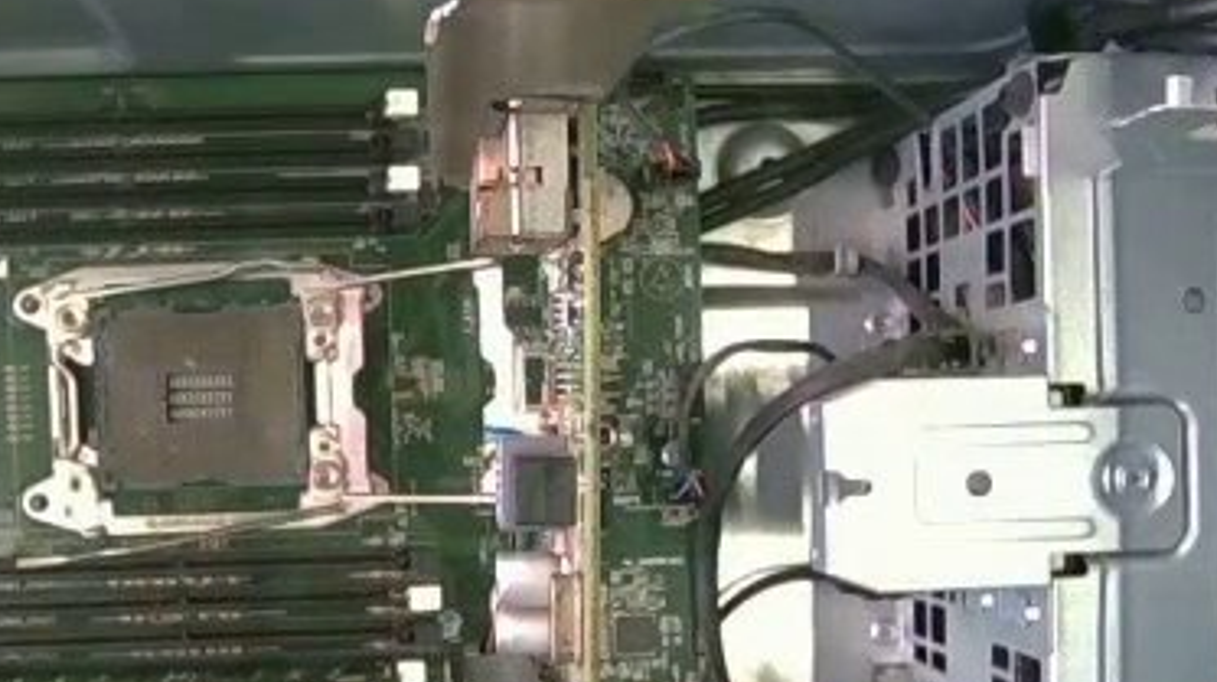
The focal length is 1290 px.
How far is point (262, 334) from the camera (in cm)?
36.2
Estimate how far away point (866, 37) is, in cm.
34.7
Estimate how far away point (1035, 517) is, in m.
0.294
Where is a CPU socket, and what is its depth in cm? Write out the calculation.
Pixel: (177, 396)
Opposite edges: (50, 402), (350, 392)
Span in pixels = sqrt((350 - 50)^2 + (402 - 392)^2) = 300 px
Real span: about 8.5 cm
Depth = focal length * real span / span in pixels = 1290 * 8.5 / 300 = 36.5 cm
